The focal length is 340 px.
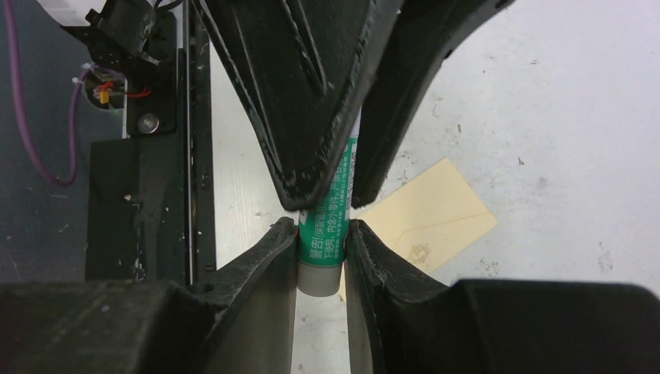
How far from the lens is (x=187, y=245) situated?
1.468ft

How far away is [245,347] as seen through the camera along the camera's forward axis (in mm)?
58

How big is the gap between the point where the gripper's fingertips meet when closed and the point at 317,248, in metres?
0.026

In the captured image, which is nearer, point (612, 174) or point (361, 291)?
point (361, 291)

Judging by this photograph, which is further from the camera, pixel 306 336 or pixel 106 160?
pixel 106 160

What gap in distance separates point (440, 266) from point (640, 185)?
0.290 metres

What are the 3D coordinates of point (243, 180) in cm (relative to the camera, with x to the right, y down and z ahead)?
(-11.6, -0.8, 46.4)

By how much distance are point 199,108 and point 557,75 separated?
20.53 inches

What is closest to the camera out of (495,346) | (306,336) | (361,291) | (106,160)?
(495,346)

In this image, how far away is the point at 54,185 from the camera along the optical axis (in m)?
0.469

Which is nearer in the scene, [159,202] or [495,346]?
[495,346]

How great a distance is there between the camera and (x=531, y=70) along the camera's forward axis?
1.590 ft

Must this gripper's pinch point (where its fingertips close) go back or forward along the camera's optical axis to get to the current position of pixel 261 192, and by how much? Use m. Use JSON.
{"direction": "forward", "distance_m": 0.310}

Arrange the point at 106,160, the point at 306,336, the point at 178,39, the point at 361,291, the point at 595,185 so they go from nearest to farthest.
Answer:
1. the point at 361,291
2. the point at 306,336
3. the point at 595,185
4. the point at 106,160
5. the point at 178,39

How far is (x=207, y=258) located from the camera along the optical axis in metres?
0.443

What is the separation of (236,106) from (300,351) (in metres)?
0.341

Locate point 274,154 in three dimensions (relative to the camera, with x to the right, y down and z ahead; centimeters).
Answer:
(-1.6, -1.0, 10.2)

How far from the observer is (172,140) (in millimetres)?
478

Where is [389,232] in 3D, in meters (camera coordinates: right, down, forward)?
(0.080, 0.060, 0.439)

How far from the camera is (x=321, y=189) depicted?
0.099 meters

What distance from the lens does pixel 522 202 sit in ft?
1.450

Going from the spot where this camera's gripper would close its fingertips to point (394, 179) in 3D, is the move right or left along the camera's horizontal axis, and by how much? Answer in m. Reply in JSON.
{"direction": "right", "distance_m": 0.094}

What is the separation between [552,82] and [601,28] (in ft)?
0.396

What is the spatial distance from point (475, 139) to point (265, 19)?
0.428 metres

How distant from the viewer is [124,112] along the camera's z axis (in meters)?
0.491

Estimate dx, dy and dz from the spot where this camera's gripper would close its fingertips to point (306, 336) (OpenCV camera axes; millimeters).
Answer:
(-23, 166, 265)

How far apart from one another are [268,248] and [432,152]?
1.306ft
